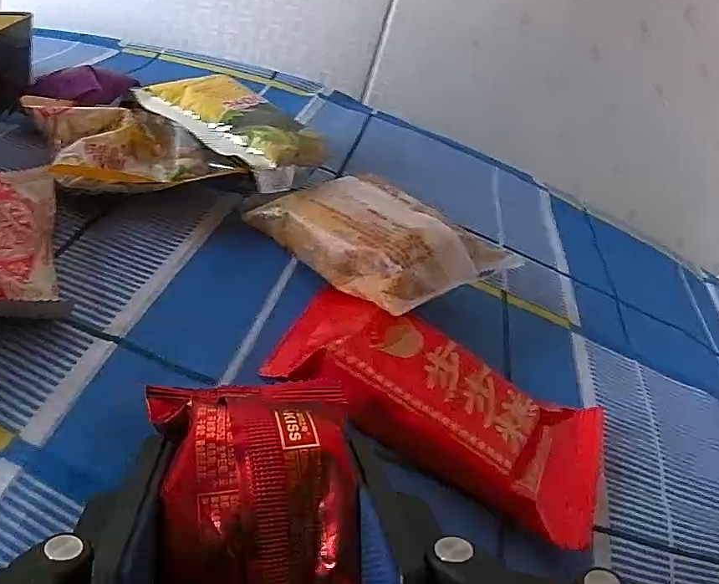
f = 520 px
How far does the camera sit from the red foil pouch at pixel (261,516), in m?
Approx. 0.092 meters
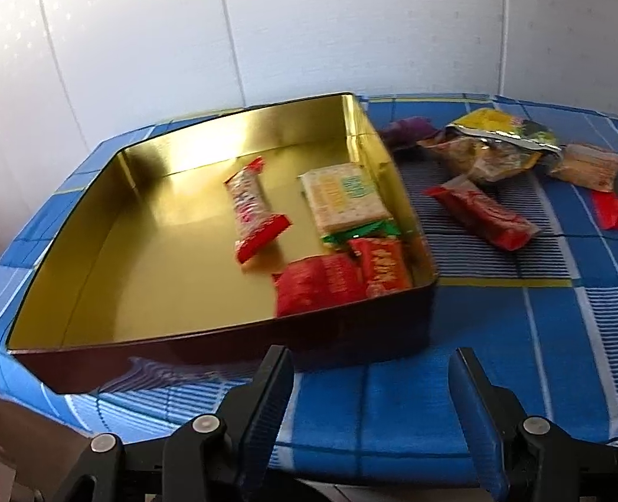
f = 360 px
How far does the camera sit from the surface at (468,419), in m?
Approx. 0.082 meters
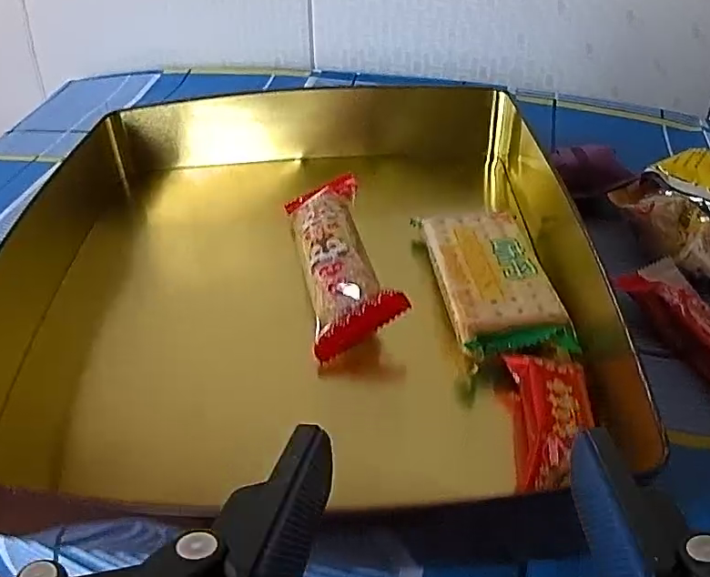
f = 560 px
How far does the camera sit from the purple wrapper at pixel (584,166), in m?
Approx. 0.305 meters
